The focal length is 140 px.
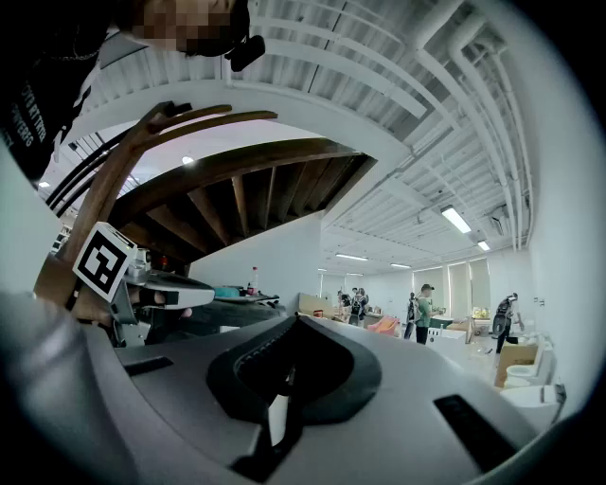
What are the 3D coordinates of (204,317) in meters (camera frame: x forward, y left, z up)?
(0.450, 0.372, -0.276)

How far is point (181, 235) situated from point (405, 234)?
406.1cm

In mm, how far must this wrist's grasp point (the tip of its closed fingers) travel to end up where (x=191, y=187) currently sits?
841

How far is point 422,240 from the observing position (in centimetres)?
310.8

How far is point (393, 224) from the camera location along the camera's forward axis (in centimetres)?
255.6

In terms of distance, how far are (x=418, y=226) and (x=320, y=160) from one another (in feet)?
9.153

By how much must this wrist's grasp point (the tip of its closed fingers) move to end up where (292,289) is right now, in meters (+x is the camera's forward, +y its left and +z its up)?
(1.841, 0.119, -0.561)

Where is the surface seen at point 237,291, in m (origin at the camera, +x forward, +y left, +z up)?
(0.831, 0.402, -0.287)

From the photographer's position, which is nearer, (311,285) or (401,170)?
(401,170)

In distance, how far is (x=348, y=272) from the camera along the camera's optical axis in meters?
5.886

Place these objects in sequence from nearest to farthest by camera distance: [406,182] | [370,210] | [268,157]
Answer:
[268,157] < [406,182] < [370,210]

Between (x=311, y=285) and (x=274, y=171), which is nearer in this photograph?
(x=274, y=171)

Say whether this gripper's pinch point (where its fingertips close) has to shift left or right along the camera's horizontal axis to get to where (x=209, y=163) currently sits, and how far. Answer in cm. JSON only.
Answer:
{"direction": "left", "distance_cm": 50.4}

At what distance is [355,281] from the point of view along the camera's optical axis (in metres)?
6.138

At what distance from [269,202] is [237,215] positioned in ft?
1.034

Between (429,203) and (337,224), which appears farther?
(337,224)

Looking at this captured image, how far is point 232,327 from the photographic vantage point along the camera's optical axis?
0.482m

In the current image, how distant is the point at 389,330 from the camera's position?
2906 mm

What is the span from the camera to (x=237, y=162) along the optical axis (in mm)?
698

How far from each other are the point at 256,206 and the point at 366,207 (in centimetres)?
183.6

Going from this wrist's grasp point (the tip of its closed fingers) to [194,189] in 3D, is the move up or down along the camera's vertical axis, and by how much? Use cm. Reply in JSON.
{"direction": "up", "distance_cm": 35.5}

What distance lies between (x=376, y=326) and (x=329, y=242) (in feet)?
8.949

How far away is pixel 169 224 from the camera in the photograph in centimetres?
78.5

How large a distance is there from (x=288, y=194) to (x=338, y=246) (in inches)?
127.95

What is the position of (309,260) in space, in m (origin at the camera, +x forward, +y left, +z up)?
(2.130, -0.122, -0.216)

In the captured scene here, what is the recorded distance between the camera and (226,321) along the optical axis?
490 millimetres

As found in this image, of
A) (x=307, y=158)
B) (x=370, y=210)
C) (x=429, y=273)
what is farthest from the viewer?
(x=429, y=273)
